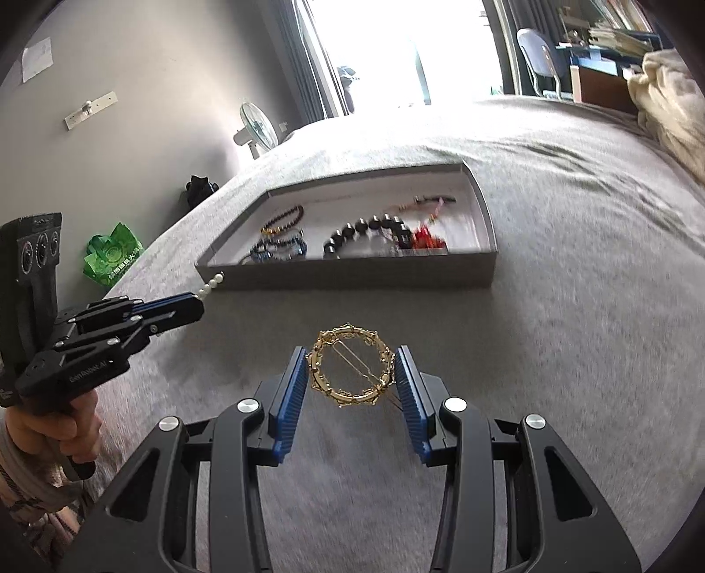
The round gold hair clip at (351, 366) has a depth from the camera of 174 mm.
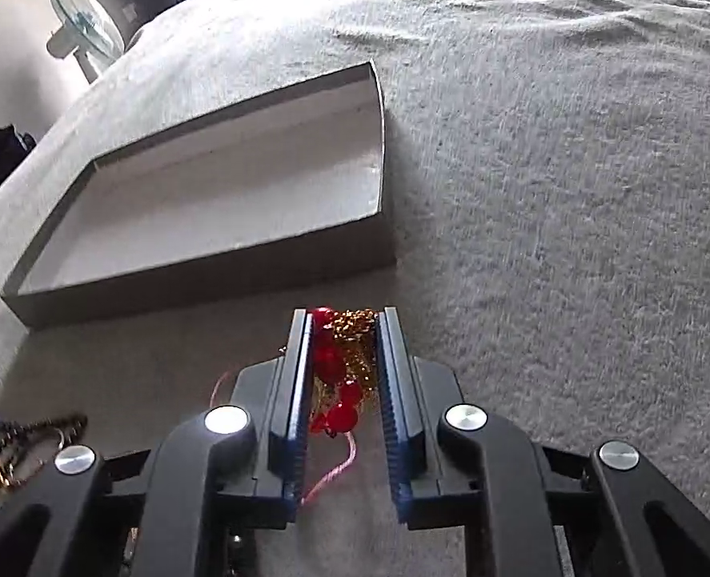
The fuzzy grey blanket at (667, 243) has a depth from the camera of 199 mm.
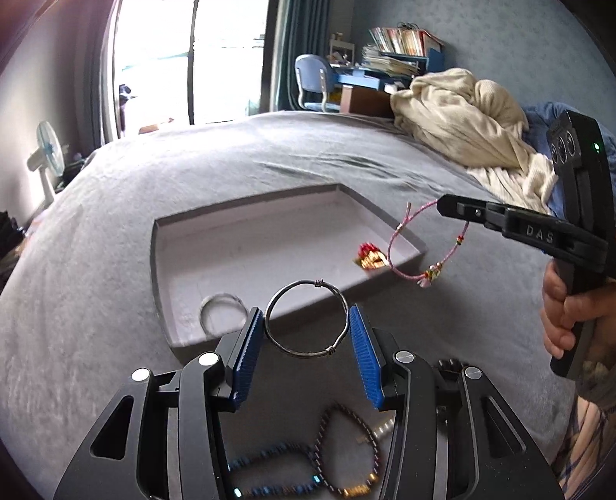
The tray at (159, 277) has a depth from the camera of 207 mm.
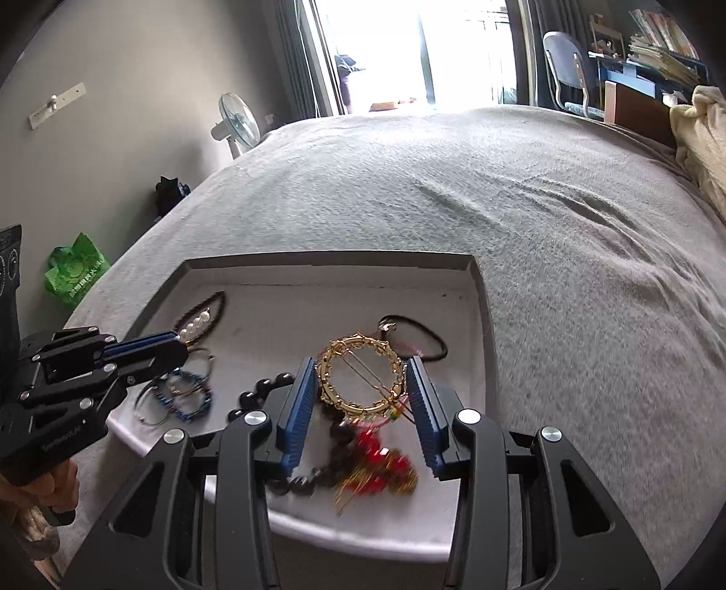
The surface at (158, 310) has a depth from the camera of 236 mm.
